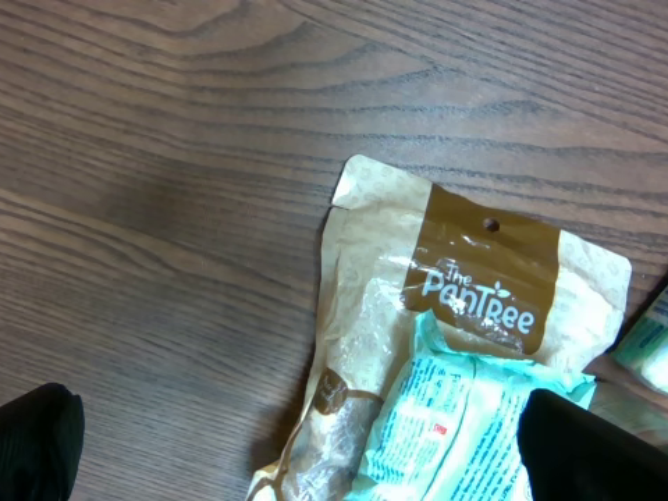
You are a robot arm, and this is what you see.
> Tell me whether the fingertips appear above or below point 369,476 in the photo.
Above.
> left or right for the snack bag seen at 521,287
right
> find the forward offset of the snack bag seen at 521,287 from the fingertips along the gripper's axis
Approx. 11.0 cm.
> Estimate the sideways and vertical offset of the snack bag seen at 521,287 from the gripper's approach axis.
Right 10.7 cm / down 3.5 cm.
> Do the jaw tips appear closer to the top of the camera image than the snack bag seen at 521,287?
No.
